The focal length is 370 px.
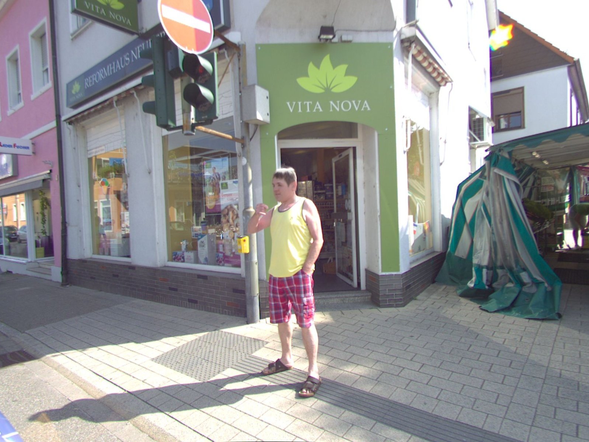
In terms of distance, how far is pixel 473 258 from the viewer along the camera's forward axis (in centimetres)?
605

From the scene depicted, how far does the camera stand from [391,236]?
16.0 feet

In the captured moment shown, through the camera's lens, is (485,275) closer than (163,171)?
Yes

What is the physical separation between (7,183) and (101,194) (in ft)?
18.7

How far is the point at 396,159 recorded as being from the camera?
4854 millimetres

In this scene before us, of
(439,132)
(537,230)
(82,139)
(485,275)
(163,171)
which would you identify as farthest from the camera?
(82,139)

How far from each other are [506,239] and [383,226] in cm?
166

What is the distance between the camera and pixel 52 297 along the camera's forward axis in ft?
27.9

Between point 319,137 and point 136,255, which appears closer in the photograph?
point 319,137

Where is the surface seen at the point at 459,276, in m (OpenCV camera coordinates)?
(2.66, 0.87, 6.13)

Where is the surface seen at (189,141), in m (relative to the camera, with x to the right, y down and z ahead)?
(-1.92, -1.41, 6.58)

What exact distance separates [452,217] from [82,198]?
300 inches

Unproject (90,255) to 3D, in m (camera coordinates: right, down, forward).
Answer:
(-4.54, 0.75, 7.89)

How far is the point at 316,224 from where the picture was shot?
299cm

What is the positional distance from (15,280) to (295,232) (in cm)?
1046

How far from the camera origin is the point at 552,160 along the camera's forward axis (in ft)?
50.8

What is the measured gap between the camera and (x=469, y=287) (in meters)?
5.71

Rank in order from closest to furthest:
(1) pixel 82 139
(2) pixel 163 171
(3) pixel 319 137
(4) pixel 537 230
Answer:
(4) pixel 537 230 < (3) pixel 319 137 < (2) pixel 163 171 < (1) pixel 82 139

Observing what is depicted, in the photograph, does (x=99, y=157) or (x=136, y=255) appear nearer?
(x=136, y=255)

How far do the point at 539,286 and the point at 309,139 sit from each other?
3426mm

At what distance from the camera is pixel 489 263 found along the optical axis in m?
5.55

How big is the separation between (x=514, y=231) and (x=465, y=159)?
14.3 ft

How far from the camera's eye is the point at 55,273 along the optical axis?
864 cm
